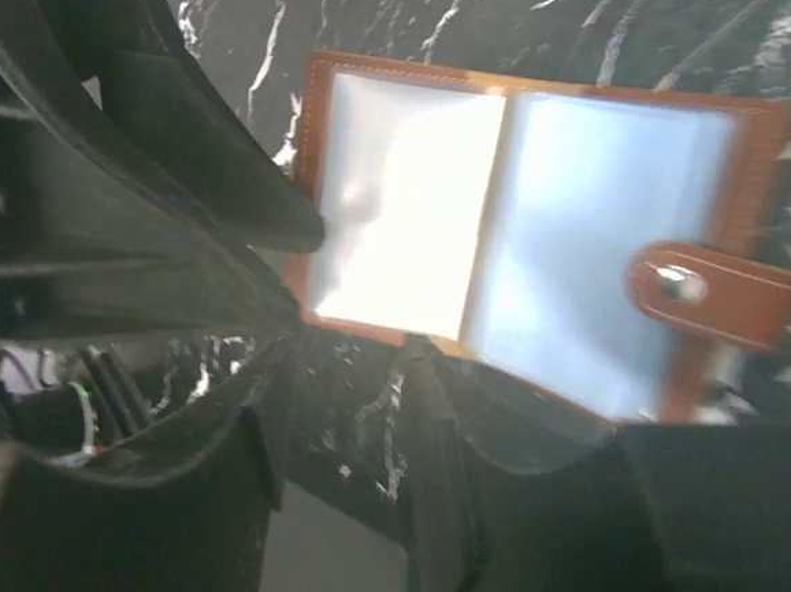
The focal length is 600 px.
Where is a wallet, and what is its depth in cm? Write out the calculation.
Position in the image: (541, 208)
Opposite edges: (533, 384), (566, 84)
Size in pixels = √((566 − 533)² + (384 − 84)²) = 302 px
Physical size ≈ 10.0 cm
Depth = focal length × physical size ÷ size in pixels = 600 × 10.0 ÷ 302 = 19.9 cm
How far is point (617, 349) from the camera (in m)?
0.184
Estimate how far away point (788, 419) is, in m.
0.159
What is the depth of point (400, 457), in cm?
26.5
